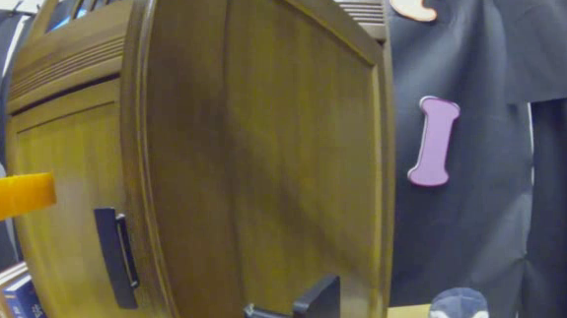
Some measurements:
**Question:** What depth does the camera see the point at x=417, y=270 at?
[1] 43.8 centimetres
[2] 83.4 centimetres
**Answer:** [2] 83.4 centimetres

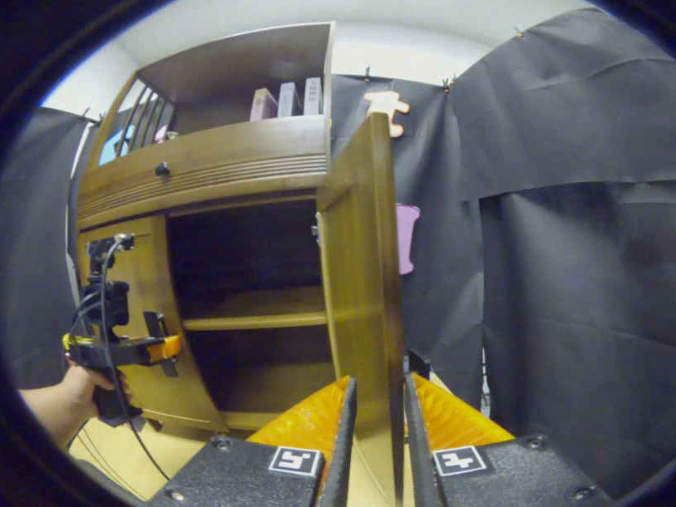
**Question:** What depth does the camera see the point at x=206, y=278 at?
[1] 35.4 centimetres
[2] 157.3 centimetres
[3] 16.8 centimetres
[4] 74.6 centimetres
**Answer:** [4] 74.6 centimetres

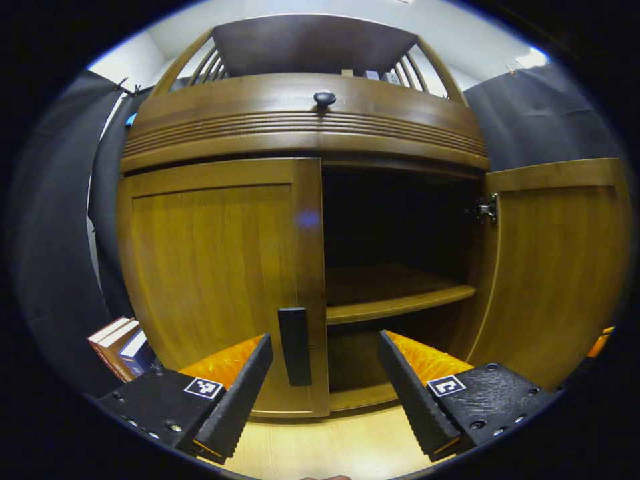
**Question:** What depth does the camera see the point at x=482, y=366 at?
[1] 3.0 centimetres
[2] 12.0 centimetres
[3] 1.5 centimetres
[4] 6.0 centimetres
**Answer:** [4] 6.0 centimetres

